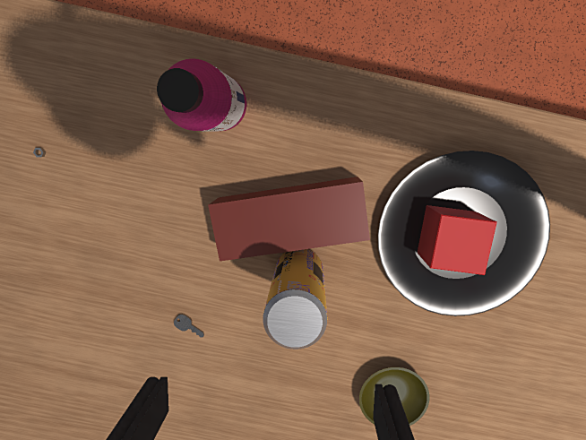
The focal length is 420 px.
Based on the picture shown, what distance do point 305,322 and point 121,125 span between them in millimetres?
284

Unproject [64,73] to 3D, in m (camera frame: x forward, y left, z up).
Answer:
(0.438, 0.235, 0.151)

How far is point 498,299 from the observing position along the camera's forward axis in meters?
0.451

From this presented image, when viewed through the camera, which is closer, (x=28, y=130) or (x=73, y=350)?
(x=28, y=130)

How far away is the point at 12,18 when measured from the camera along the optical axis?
16.90 inches

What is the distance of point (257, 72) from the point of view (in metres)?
0.429

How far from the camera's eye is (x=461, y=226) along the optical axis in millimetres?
394

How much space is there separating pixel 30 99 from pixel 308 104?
0.290m

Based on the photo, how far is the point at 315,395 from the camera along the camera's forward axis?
0.502m

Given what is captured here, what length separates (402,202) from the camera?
0.437m

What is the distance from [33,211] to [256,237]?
0.258 metres

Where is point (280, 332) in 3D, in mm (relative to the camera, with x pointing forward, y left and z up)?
(342, 10, -92)

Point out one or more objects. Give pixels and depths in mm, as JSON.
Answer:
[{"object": "plate", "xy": [481, 194], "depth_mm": 440}, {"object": "bottle", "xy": [201, 97], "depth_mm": 309}, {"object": "block", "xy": [289, 219], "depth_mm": 411}, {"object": "nut", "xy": [37, 152], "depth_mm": 454}, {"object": "can", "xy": [297, 301], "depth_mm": 336}, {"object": "cube", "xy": [456, 239], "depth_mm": 397}]

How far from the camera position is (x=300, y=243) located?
416 mm

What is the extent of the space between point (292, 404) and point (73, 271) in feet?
0.983

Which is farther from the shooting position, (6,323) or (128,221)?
(6,323)

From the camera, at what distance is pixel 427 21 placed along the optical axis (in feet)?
3.245

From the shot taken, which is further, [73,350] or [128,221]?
[73,350]
